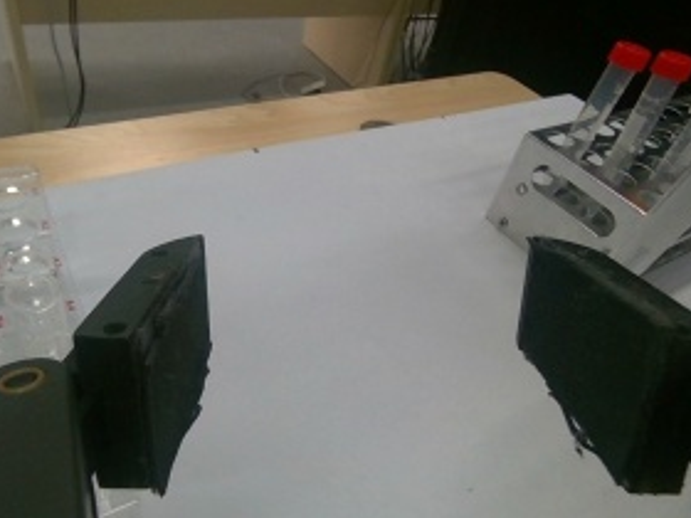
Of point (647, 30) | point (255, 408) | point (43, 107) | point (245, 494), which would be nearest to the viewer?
point (245, 494)

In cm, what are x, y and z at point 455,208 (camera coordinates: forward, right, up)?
(41.2, 8.2, 3.8)

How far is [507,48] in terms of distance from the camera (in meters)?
1.38

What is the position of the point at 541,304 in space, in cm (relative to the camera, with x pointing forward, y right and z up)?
(10.0, 3.6, -0.8)

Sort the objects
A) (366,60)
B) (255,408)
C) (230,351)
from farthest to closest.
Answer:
(366,60) > (230,351) > (255,408)

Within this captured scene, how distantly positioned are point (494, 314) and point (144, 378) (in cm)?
29.4

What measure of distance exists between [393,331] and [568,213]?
0.14 m

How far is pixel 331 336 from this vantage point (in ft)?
0.97

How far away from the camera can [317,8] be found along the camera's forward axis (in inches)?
63.71

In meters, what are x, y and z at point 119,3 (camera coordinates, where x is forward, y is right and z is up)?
(1.311, -0.567, 0.641)

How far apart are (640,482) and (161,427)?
0.223ft

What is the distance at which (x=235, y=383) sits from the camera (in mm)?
262

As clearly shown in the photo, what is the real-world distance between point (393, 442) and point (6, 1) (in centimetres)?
145.6

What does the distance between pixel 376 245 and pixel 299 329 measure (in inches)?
3.71

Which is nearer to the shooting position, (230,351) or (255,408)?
(255,408)

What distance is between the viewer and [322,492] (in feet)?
0.76

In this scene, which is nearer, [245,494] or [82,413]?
[82,413]

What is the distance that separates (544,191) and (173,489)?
0.29 m

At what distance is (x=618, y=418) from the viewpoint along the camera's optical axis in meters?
0.08

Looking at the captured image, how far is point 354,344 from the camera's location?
11.66 inches

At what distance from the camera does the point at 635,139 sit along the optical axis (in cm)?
36.0

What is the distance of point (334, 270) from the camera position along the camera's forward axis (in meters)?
0.34

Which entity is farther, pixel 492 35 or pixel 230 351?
pixel 492 35
